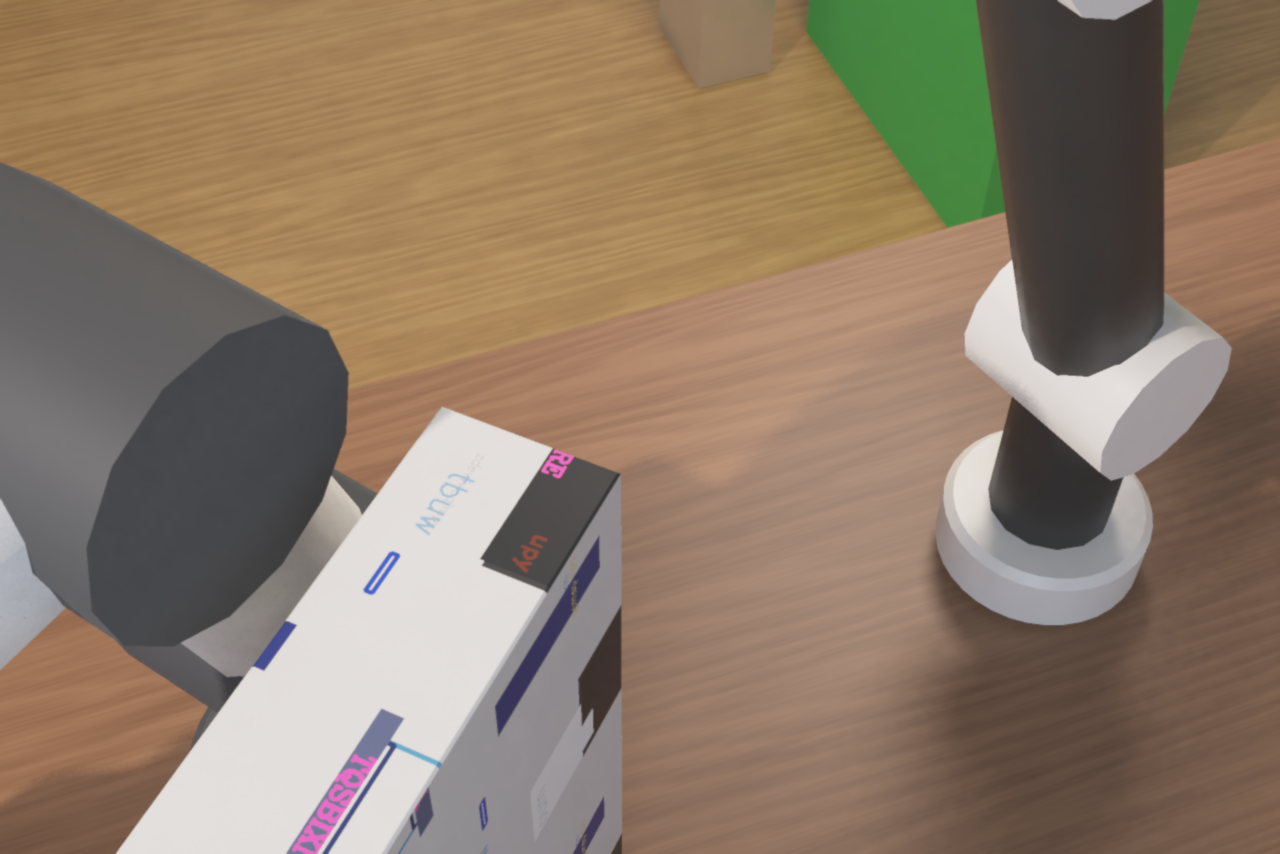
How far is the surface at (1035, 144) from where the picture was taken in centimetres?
about 55.7 cm
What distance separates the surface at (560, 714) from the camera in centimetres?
about 48.8 cm
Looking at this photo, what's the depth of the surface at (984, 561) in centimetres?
about 77.5 cm
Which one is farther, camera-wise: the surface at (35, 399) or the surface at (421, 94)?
the surface at (421, 94)
